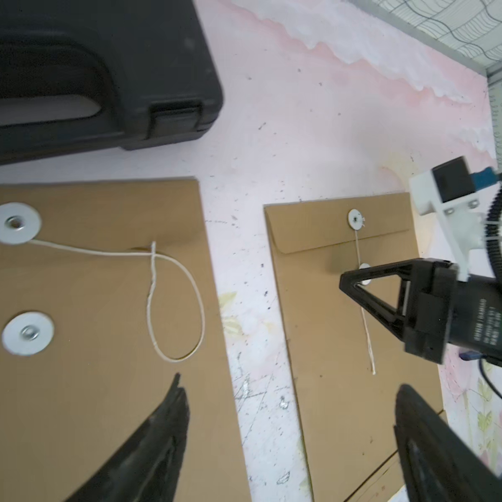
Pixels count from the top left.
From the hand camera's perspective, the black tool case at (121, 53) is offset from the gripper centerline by 4 in up.
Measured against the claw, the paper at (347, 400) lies right.
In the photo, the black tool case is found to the left of the gripper.
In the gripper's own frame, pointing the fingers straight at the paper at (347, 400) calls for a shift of 2 in right and 8 in down.
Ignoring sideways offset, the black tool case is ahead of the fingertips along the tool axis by 5 in.
